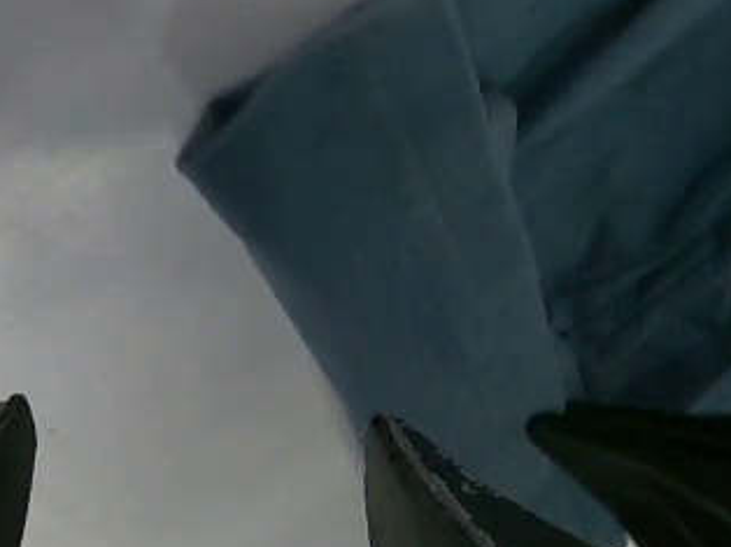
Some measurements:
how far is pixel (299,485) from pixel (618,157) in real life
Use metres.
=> 0.130m
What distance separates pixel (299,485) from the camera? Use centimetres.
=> 27.4cm
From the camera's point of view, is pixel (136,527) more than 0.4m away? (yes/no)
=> no
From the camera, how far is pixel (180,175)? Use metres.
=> 0.215m
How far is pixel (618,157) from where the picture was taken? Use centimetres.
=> 25.7cm
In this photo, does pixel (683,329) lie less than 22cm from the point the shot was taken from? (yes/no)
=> no
